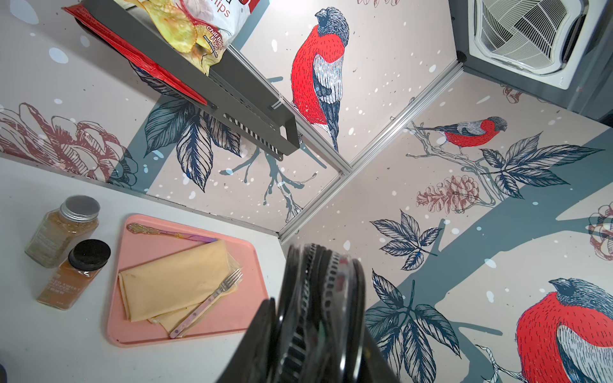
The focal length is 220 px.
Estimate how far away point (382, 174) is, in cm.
82.7
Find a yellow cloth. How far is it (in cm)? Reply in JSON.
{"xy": [167, 285], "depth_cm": 45.2}
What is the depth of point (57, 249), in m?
0.33
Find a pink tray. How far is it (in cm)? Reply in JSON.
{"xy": [228, 318], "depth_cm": 51.7}
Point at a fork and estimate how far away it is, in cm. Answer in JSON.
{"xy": [233, 278], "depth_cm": 58.6}
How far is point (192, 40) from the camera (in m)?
0.32
